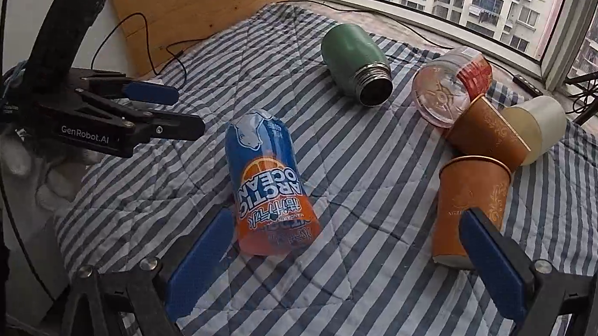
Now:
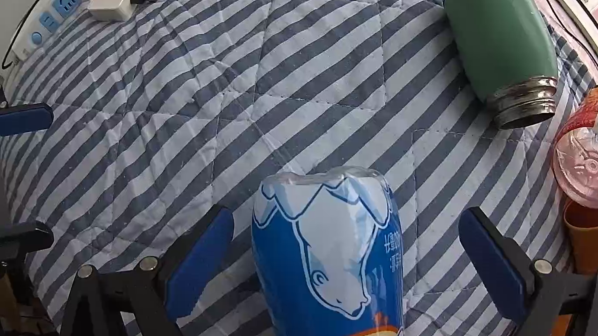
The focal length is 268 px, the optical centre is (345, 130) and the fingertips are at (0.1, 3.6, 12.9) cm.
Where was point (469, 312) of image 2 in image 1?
[379, 205]
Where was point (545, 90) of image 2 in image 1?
[374, 69]
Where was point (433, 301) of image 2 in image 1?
[345, 197]
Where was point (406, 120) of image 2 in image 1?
[307, 116]
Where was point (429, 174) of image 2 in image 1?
[324, 133]
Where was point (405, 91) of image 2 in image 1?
[307, 105]
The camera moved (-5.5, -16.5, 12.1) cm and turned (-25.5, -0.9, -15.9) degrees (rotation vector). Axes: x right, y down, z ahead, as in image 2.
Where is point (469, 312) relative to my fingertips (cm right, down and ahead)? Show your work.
Match in image 1: (379, 205)
Lens distortion: too large to triangulate
Depth by eye ≈ 14.2 cm
Right of the camera ≈ 8.8 cm
Down from the camera ≈ 12.9 cm
From the fingertips = (right, down, depth) − fingertips = (8.8, 12.9, 14.2) − (0.1, 3.6, 12.9) = (8.7, 9.3, 1.3) cm
Between the fingers? no
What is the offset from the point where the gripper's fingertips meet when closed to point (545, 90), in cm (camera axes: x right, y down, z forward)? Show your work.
Match in image 1: (374, 69)
Lens distortion: large, but it mostly cancels out here
Without the rotation = (374, 69) rotated by (25.5, 0.9, 15.9) degrees = (424, -65)
Disparity in y = -65 − 90 = -155 px
Pixels from centre = -65 − 130 = -195 px
Depth = (focal length × move down − pixels from centre × move ahead) / disparity = (268 × (-16.5) − (-195) × 12.1) / (-155) = (-4422 − (-2359.5)) / (-155) = -2062.5 / (-155) = 13.3 cm
Right of the camera ≈ 12.7 cm
Down from the camera ≈ -2.6 cm
From the fingertips = (right, down, depth) − fingertips = (12.7, -2.6, 13.3) − (0.1, 3.6, 12.9) = (12.6, -6.2, 0.4) cm
Between the fingers? no
